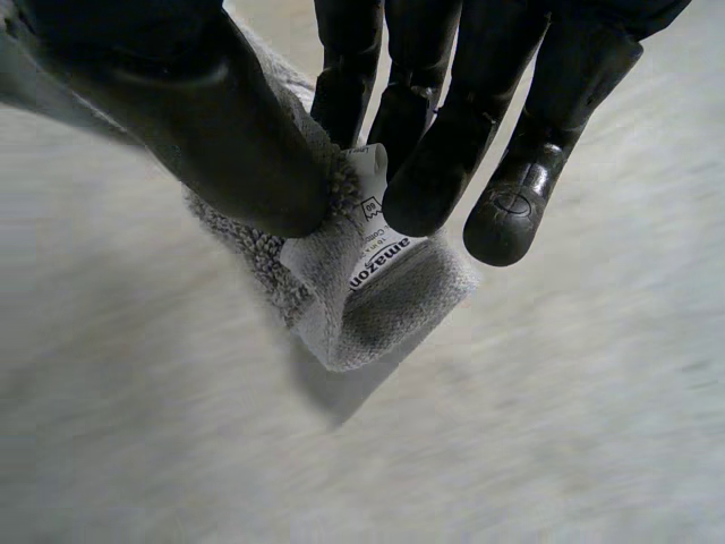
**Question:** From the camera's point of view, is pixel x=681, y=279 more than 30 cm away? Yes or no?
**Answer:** Yes

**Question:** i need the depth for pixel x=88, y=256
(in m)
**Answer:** 0.592 m

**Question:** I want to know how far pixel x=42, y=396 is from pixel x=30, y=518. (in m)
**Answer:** 0.133 m

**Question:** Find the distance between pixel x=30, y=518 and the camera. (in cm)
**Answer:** 49.9 cm

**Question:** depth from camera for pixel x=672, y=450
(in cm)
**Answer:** 54.1 cm

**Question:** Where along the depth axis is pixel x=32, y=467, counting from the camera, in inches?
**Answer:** 20.3 in

